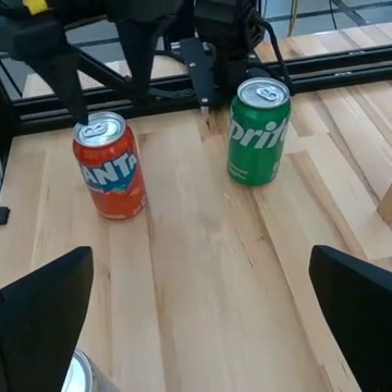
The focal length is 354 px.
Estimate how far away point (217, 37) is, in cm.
50.2
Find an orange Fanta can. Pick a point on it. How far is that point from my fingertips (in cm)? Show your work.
Where the fingertips would meet: at (206, 258), depth: about 10.9 cm
Orange Fanta can: at (111, 165), depth: about 36.2 cm
Ahead = object depth - fingertip depth = 36.2 - 10.9 = 25.3 cm
Right of the fingertips: about -7.2 cm
Down from the fingertips: about -5.3 cm
Distance = sqrt(ahead^2 + right^2 + down^2) = sqrt(25.3^2 + (-7.2)^2 + (-5.3)^2) = 26.8 cm
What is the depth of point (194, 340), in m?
0.338
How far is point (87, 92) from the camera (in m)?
0.591
